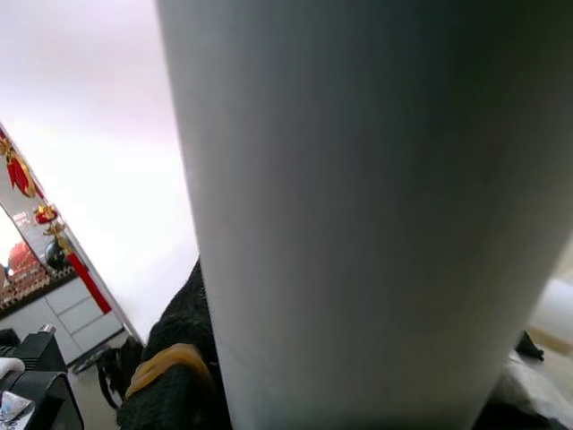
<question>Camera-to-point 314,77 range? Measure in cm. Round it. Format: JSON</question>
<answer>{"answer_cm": 5}</answer>
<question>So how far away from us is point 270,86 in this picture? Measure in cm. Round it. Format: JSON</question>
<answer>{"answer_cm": 5}</answer>
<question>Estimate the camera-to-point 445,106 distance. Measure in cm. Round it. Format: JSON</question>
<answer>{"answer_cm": 5}</answer>
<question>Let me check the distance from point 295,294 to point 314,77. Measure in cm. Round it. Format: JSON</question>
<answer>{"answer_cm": 3}</answer>
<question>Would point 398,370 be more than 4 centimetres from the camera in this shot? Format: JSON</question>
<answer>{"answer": true}</answer>
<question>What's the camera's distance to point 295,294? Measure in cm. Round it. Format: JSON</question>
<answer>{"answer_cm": 6}</answer>
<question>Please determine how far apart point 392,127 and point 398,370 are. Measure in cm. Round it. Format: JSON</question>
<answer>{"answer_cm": 4}</answer>
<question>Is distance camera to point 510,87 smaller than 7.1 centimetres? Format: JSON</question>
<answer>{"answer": true}</answer>
